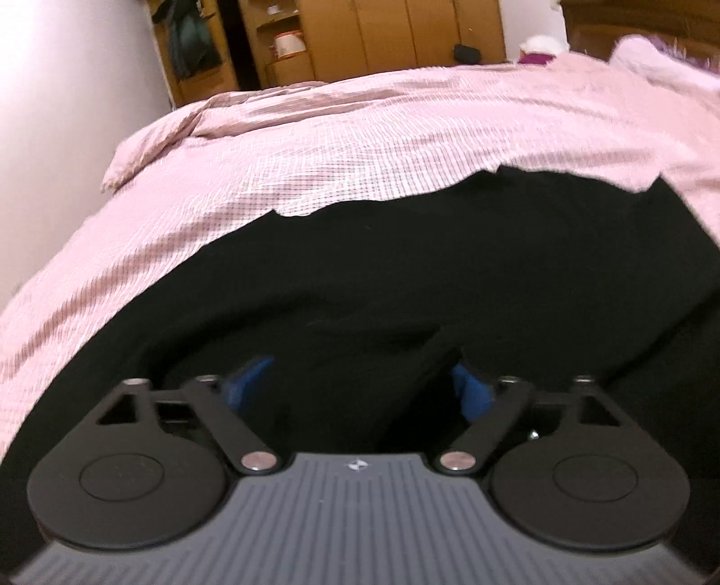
Where in the image do you see a pink checked bedspread, and how far from the camera (in centimeters)? -> (x=360, y=149), 46.7 cm
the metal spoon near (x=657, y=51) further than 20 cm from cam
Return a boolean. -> I can't spot any metal spoon.
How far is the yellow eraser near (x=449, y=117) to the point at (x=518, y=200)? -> This image doesn't seem to have a yellow eraser in it.
